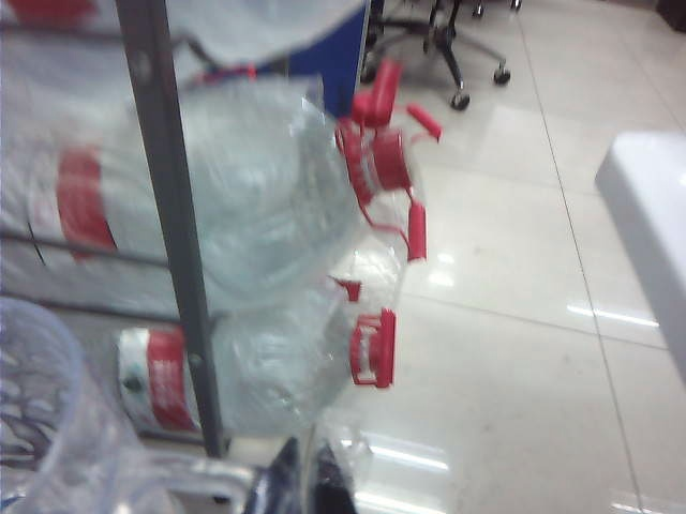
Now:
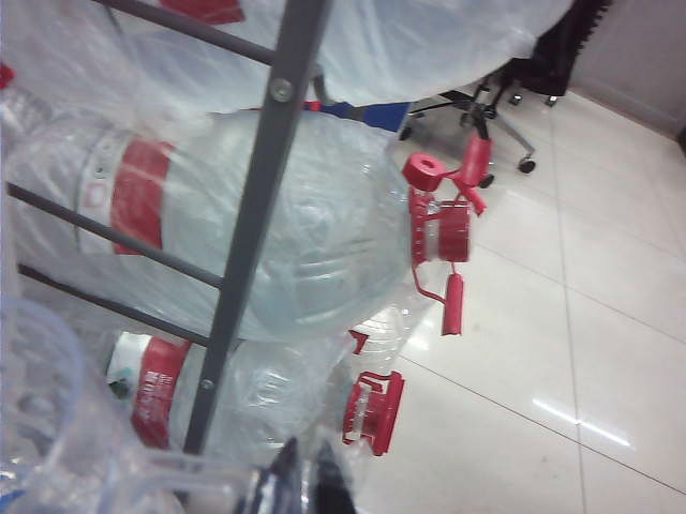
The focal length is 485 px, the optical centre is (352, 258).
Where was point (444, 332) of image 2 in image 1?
[410, 260]
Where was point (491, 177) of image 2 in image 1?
[467, 97]
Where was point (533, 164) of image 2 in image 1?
[508, 74]
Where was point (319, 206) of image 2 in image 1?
[248, 169]
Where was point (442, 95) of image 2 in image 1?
[397, 26]
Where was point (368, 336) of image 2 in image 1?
[360, 282]
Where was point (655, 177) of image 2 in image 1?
[640, 54]
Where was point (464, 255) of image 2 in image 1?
[408, 182]
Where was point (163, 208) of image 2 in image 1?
[105, 208]
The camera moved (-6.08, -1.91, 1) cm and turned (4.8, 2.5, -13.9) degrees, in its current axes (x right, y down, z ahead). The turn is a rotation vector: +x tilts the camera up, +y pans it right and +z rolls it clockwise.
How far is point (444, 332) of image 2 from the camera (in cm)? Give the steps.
Match in image 1: (410, 260)
Lens distortion: small
Corrected for the turn = (410, 260) rotated by (-4.8, -2.5, 13.9) degrees = (382, 312)
Disparity in x = 382 - 444 = -62 px
Pixels from centre = 382 - 352 = 30 px
Depth = (focal length * move right - pixels from centre * move ahead) / disparity = (485 * (-6.08) - 30 * 1) / (-62) = (-2948.8 - 30) / (-62) = -2978.8 / (-62) = 48.0 cm
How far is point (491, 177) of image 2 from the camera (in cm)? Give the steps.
Match in image 1: (467, 97)
Lens distortion: small
Corrected for the turn = (467, 97) rotated by (-4.8, -2.5, 13.9) degrees = (472, 171)
Disparity in x = 472 - 491 = -19 px
Pixels from centre = 472 - 352 = 120 px
Depth = (focal length * move right - pixels from centre * move ahead) / disparity = (485 * (-6.08) - 120 * 1) / (-19) = (-2948.8 - 120) / (-19) = -3068.8 / (-19) = 161.5 cm
